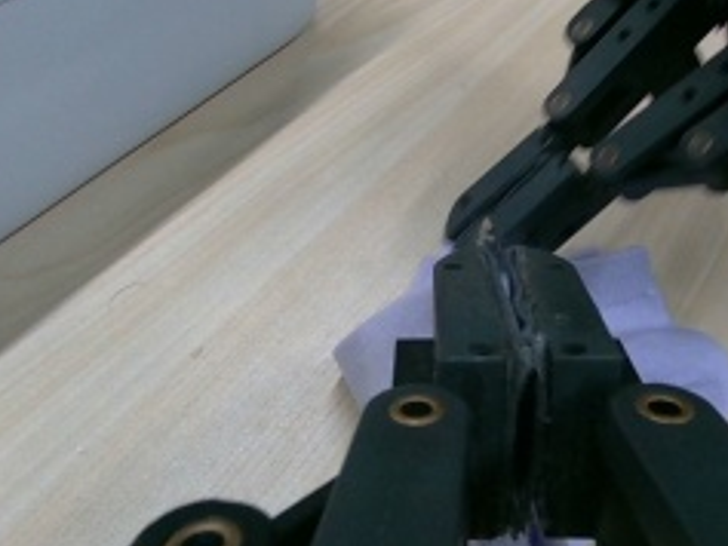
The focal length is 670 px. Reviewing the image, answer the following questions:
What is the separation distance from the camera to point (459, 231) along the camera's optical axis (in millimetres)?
189

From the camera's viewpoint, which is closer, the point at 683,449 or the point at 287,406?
the point at 683,449

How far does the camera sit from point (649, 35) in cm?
16.4

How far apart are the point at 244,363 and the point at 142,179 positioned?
0.261 feet

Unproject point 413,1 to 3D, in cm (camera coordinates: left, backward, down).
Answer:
(-2.4, -31.0, -12.8)

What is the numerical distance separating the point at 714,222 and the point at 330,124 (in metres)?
0.154

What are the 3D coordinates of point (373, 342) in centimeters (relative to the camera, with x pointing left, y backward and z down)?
(-0.3, -19.0, 1.9)

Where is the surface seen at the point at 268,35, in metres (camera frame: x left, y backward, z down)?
(0.036, -0.263, -0.093)

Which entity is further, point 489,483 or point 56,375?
point 56,375

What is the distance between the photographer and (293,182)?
0.241 meters

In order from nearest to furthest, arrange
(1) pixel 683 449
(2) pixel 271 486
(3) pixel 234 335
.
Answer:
(1) pixel 683 449 < (2) pixel 271 486 < (3) pixel 234 335

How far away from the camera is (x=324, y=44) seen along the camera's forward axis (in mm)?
286

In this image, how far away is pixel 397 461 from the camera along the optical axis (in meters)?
0.063

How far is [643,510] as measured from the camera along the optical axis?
59 millimetres

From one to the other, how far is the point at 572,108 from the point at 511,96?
11.0cm

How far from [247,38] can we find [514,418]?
0.692 feet

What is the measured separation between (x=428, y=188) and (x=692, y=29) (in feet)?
0.347

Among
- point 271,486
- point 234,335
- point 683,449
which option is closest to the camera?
point 683,449

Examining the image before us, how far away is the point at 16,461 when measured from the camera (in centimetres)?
18.1

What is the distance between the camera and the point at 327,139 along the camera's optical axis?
0.834 ft

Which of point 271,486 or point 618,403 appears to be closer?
point 618,403

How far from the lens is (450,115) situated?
0.267m

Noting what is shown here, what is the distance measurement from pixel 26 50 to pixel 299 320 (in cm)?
10.1
